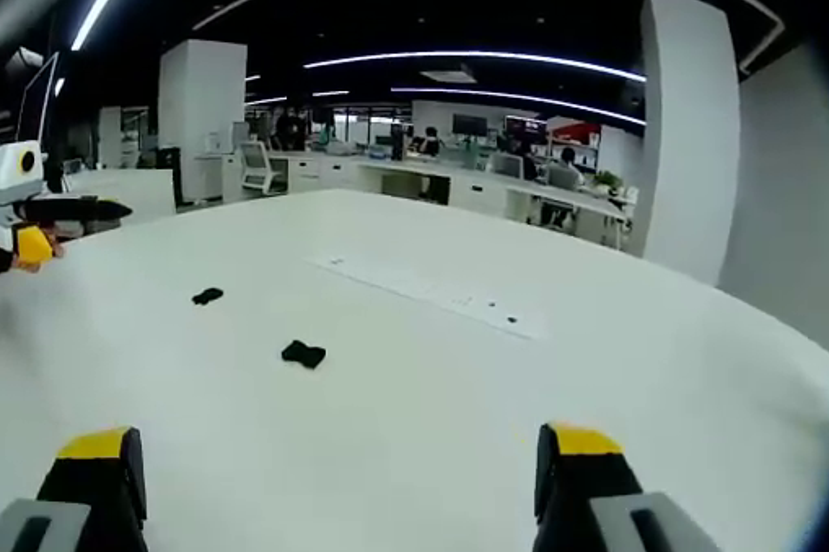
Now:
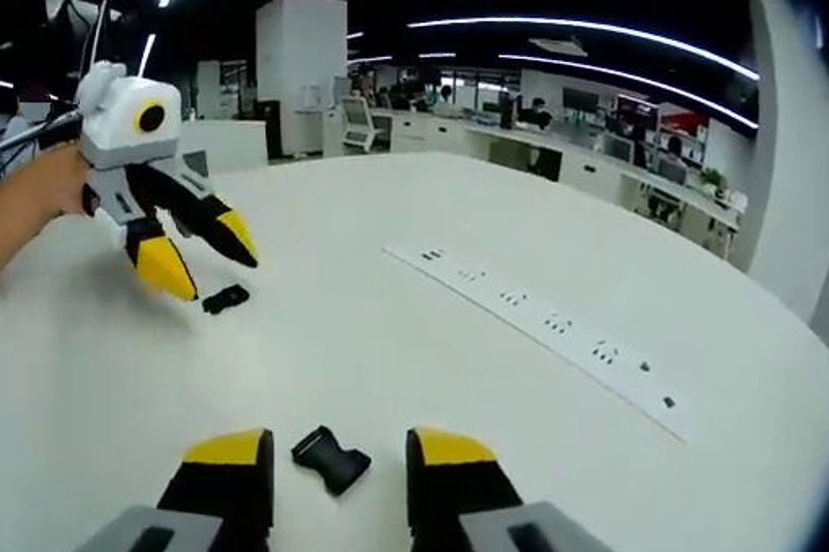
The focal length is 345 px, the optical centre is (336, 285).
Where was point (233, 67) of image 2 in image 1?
[134, 113]
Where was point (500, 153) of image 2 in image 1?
[392, 184]
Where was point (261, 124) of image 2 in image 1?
[168, 172]
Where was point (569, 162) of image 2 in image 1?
[457, 185]
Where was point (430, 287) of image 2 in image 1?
[341, 278]
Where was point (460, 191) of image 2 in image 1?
[355, 219]
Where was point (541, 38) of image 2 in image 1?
[432, 70]
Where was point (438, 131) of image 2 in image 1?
[333, 168]
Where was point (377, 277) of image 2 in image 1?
[304, 276]
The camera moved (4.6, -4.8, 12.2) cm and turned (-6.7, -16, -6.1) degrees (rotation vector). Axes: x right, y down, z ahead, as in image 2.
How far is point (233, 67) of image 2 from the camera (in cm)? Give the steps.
Same point in image 1: (134, 113)
Lens distortion: too large to triangulate
Depth by eye ≈ 469.2 cm
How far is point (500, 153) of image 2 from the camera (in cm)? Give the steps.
Same point in image 1: (392, 184)
Lens distortion: too large to triangulate
Depth by eye ≈ 244.3 cm
